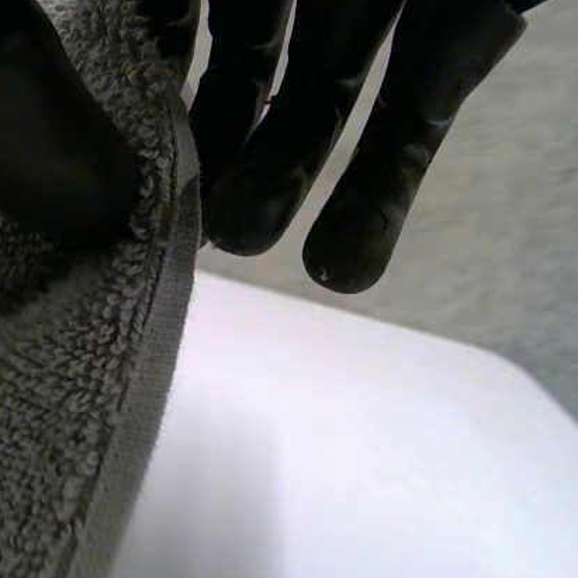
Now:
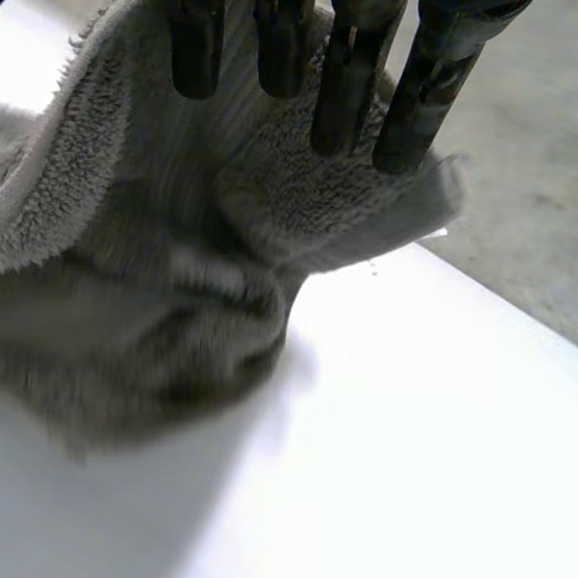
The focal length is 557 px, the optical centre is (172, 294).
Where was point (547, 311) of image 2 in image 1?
[383, 309]
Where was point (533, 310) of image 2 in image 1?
[372, 311]
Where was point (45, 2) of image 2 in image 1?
out of view
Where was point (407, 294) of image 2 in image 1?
[250, 347]
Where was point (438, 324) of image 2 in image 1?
[286, 367]
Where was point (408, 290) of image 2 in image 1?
[250, 342]
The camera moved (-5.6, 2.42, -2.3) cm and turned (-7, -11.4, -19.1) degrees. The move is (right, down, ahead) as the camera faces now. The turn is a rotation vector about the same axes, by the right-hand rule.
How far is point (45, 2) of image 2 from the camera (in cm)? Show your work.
Same point in image 1: out of view, so can't triangulate
Depth by eye ≈ 72.6 cm
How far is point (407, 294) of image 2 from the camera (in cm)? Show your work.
Same point in image 1: (250, 347)
Lens distortion: small
Without the rotation = (250, 347) rotated by (7, 11.4, 19.1) degrees = (353, 323)
Disparity in x = 353 − 407 = -54 px
Pixels from centre = 353 − 172 = 181 px
Depth = (focal length × move right − pixels from centre × move ahead) / disparity = (557 × (-5.6) − 181 × (-2.3)) / (-54) = (-3119.2 − (-416.3)) / (-54) = -2702.9 / (-54) = 50.1 cm
